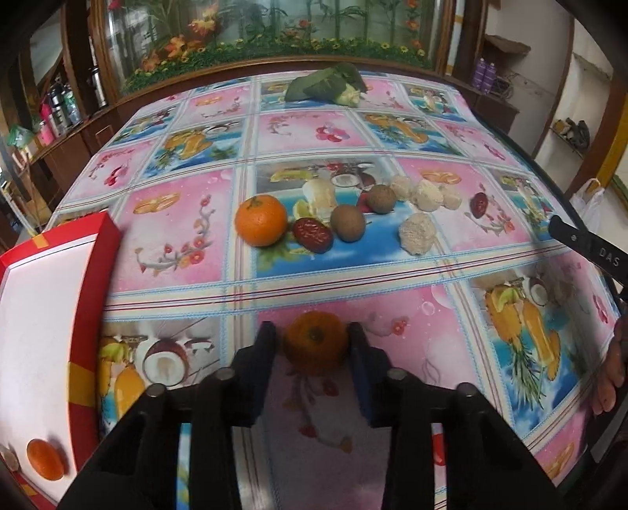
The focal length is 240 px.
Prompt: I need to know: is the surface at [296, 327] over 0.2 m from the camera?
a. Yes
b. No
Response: b

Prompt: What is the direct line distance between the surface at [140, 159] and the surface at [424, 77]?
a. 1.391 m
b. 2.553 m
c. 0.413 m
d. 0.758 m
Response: a

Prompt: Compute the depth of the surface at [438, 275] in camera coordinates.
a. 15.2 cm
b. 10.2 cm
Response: a

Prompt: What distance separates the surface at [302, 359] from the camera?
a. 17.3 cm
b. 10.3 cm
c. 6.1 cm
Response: b

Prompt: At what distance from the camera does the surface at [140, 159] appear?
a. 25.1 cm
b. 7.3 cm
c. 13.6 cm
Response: a

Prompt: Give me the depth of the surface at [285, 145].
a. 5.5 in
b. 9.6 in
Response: b

